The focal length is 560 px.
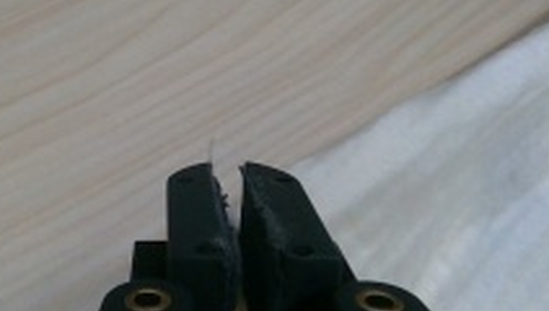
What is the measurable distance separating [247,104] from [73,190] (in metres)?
0.07

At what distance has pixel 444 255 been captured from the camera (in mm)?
187

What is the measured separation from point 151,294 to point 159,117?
13.7cm

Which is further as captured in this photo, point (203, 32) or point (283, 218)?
point (203, 32)

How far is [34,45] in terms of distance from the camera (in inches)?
8.50

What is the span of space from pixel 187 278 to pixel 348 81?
0.530 feet

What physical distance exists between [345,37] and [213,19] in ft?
0.18

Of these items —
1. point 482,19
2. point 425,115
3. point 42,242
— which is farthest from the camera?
point 482,19

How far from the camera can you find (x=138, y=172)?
0.19 m

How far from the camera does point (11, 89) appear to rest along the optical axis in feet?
0.66

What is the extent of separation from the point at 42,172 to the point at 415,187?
0.13 metres

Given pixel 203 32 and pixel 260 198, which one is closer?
pixel 260 198

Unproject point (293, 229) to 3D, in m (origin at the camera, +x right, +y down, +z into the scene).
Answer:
(0.003, 0.011, 0.085)

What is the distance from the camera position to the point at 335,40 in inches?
9.47

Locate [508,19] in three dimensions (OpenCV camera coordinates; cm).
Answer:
(9.8, -5.8, 26.2)

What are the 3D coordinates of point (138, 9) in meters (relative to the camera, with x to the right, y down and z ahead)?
(-0.058, -0.063, 0.236)

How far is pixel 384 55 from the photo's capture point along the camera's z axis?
0.24m

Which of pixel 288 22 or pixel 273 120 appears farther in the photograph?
pixel 288 22

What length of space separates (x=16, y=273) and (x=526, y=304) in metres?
0.16

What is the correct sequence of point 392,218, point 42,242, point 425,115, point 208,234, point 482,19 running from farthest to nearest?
point 482,19 > point 425,115 > point 392,218 > point 42,242 > point 208,234

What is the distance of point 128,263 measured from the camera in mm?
169

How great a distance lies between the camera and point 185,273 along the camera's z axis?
78 mm

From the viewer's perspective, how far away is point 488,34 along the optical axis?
0.26m
